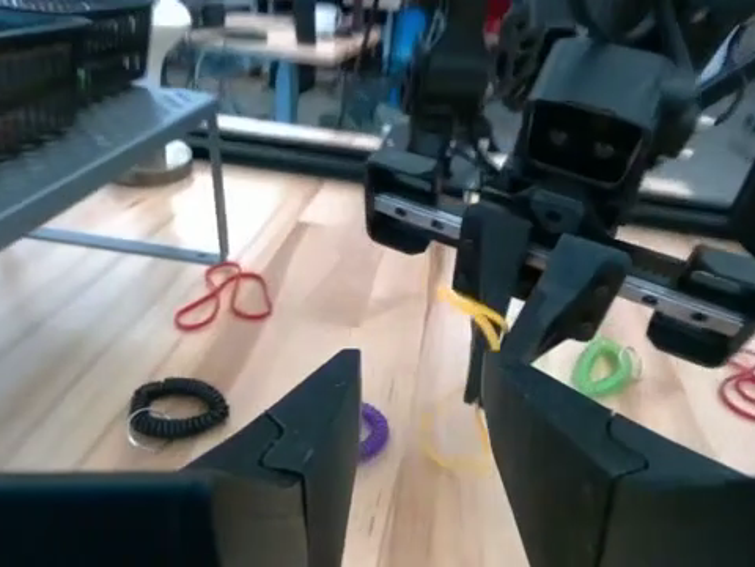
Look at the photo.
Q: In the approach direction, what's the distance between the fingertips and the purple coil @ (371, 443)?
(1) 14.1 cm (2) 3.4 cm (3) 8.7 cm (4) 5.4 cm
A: 1
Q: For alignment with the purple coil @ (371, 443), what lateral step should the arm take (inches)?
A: Left by 0.6 in
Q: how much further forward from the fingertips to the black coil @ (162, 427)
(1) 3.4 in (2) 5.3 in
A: 2
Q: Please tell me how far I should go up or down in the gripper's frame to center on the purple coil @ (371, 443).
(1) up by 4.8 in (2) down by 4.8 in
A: 2
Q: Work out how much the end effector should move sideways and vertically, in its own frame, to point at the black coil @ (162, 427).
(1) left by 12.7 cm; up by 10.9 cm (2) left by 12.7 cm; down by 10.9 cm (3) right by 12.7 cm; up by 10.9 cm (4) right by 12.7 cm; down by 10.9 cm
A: 2
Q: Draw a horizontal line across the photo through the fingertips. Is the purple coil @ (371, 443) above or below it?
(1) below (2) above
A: 1
